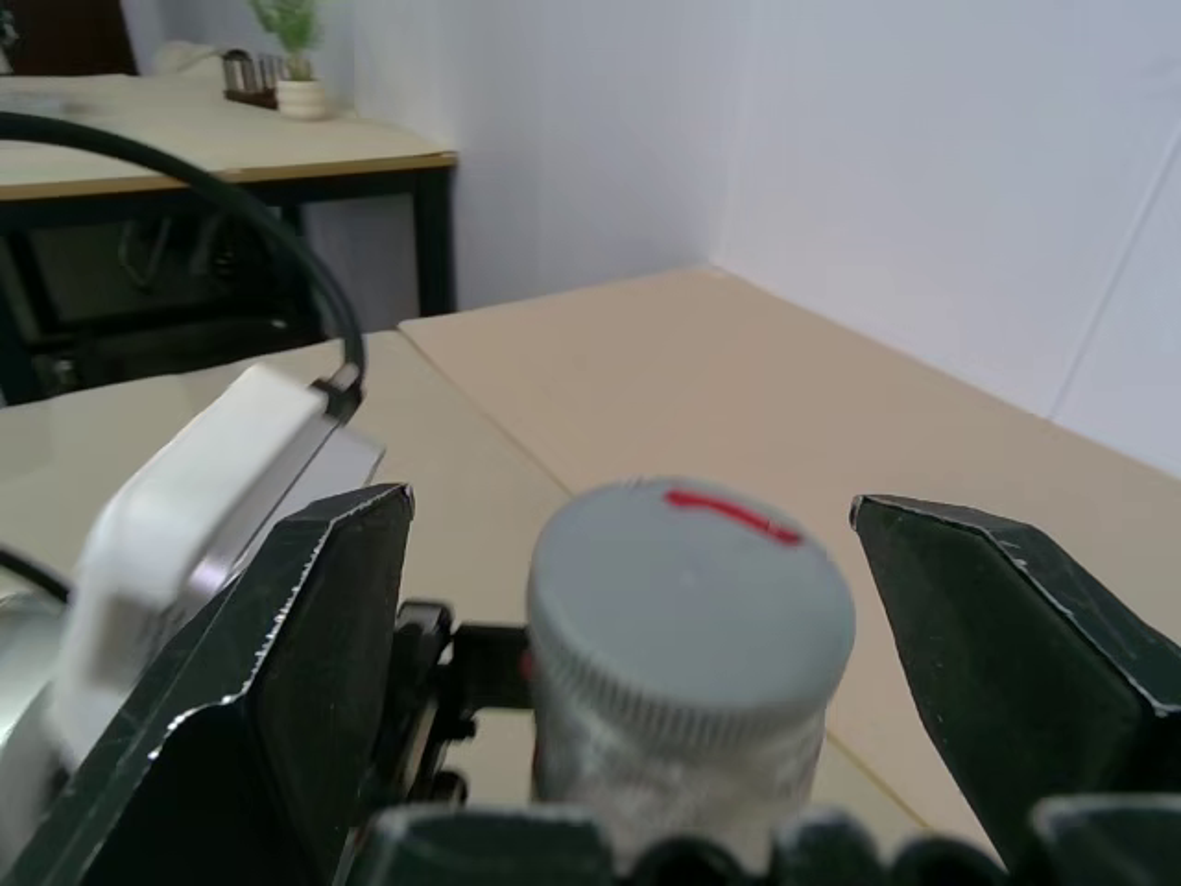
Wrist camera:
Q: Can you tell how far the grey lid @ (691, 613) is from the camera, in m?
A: 0.090
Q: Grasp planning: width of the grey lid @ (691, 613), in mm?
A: 41
